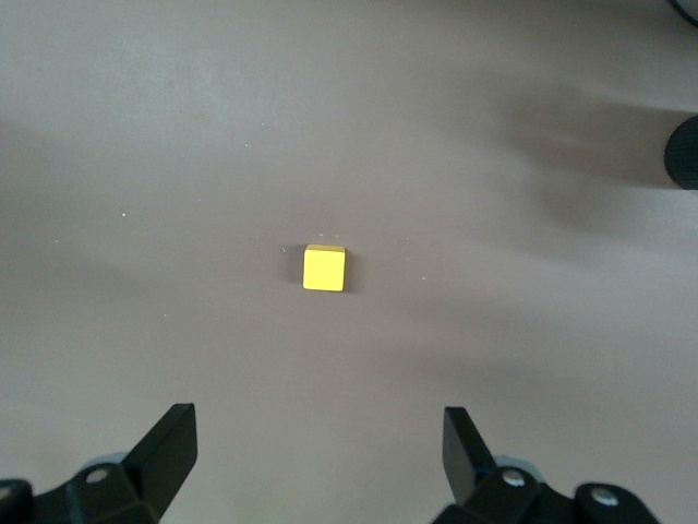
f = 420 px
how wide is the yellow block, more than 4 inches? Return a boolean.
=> false
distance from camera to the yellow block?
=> 20.5 inches
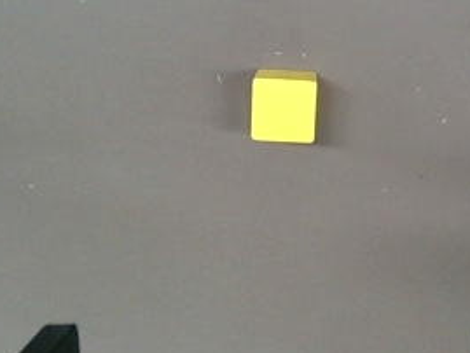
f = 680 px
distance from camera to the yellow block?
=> 20.4 inches
